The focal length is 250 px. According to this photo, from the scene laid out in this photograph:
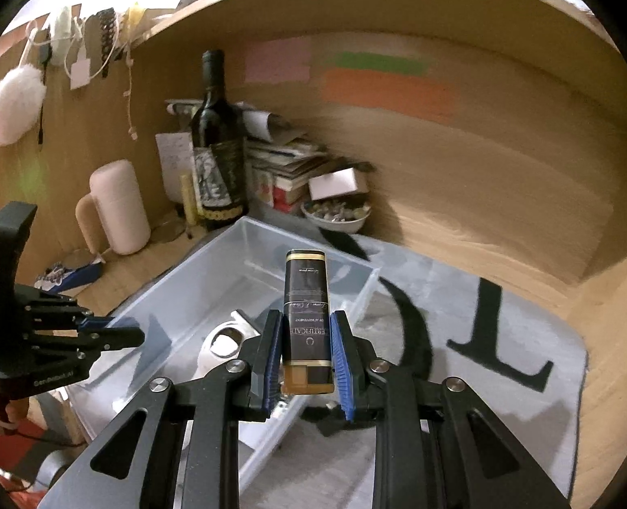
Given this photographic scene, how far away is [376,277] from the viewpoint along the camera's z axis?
0.224 metres

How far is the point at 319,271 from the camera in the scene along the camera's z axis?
0.130 m

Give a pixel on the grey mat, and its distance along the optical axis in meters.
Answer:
[493, 314], 0.269 meters

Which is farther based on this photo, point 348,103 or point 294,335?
point 348,103

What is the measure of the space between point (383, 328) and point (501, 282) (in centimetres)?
26.7

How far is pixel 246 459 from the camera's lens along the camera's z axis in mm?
145

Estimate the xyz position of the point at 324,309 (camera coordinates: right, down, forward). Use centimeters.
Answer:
(0.6, 2.6, 11.9)

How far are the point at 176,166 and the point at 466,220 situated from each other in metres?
0.507

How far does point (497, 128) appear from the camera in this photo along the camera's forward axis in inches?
9.70

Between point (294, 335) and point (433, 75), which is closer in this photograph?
point (294, 335)

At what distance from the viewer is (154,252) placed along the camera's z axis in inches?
14.16

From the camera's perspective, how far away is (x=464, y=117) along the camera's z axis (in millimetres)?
267

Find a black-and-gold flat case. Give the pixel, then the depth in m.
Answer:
[306,297], 0.121 m

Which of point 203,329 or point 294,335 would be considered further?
point 203,329

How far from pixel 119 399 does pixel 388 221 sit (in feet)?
1.498

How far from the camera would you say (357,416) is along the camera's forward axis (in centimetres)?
6.3

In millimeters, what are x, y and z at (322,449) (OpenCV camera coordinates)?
(9, 157, 159)

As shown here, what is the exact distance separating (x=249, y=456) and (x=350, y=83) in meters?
0.478

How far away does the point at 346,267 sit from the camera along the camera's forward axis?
24.1cm
